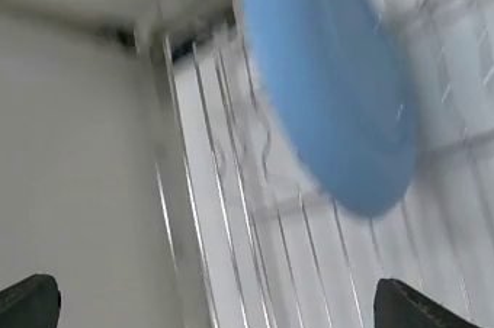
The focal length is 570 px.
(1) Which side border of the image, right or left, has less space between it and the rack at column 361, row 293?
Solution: right
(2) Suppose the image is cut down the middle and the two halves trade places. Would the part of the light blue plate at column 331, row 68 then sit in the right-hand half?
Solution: no
